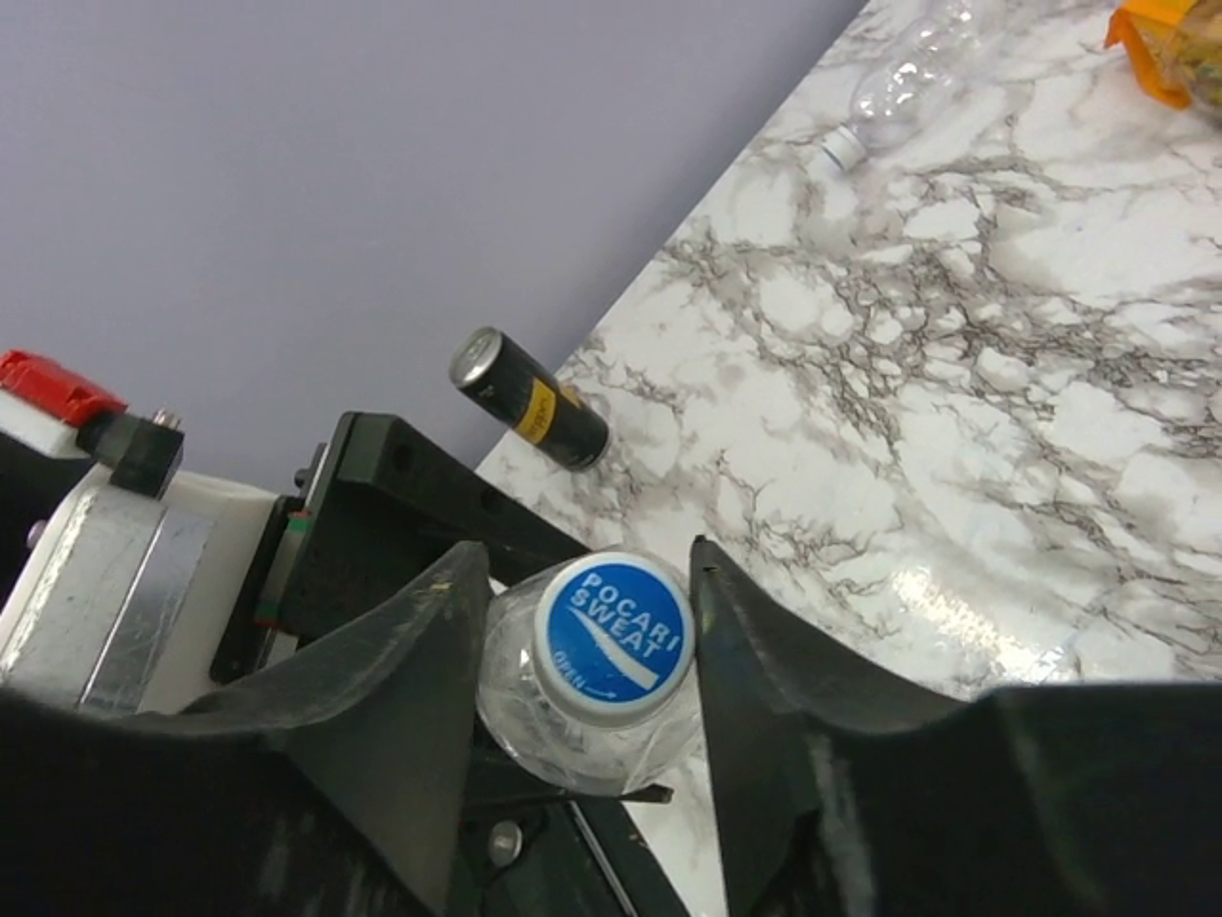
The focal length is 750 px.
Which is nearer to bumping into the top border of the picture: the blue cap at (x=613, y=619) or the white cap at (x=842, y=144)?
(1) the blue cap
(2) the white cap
2
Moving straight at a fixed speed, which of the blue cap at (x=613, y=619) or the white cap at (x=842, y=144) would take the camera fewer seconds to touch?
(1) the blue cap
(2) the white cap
1
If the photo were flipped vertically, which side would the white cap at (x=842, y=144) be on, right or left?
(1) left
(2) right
2
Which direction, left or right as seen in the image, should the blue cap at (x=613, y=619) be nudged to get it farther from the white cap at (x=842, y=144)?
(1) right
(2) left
2
